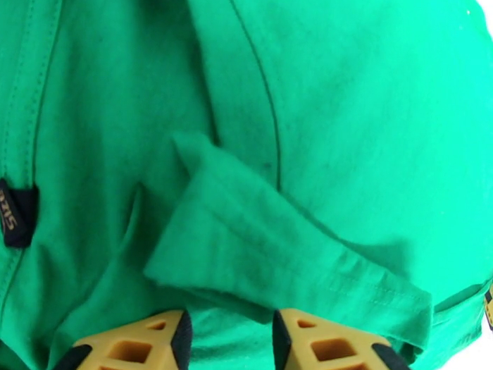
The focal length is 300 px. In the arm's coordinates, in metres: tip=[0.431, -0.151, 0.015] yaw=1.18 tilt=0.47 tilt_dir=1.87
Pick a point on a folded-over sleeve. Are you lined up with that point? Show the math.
Folded-over sleeve: at (246, 243)
Where the gripper would land: (216, 314)
Gap right in the image ~ 0.012 m
Gap up in the image ~ 0.026 m
Image right, in the arm's axes = (cos(yaw), sin(yaw)) = (cos(1.18), sin(1.18)) = (0.381, 0.925)
Image up, in the arm's axes = (-sin(yaw), cos(yaw)) = (-0.925, 0.381)
Move = gap right * image right + gap up * image up = 0.012 * (0.381, 0.925) + 0.026 * (-0.925, 0.381) = (-0.019, 0.021) m
Target = tip + move = (0.431, -0.151) + (-0.019, 0.021) = (0.412, -0.130) m
Distance to move = sqrt((-0.019)**2 + 0.021**2) = 0.028 m
Lined up (within 0.02 m)? 0.028 >= 0.02, so no
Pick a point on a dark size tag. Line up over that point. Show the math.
Dark size tag: at (13, 213)
Where the gripper would land: (216, 314)
Gap right in the image ~ -0.067 m
Gap up in the image ~ 0.041 m
Image right, in the arm's axes = (cos(yaw), sin(yaw)) = (cos(1.18), sin(1.18)) = (0.381, 0.925)
Image up, in the arm's axes = (-sin(yaw), cos(yaw)) = (-0.925, 0.381)
Move = gap right * image right + gap up * image up = -0.067 * (0.381, 0.925) + 0.041 * (-0.925, 0.381) = (-0.063, -0.046) m
Target = tip + move = (0.431, -0.151) + (-0.063, -0.046) = (0.368, -0.197) m
Distance to move = sqrt((-0.063)**2 + (-0.046)**2) = 0.078 m
Lined up to begin with (within 0.02 m)? 0.078 >= 0.02, so no
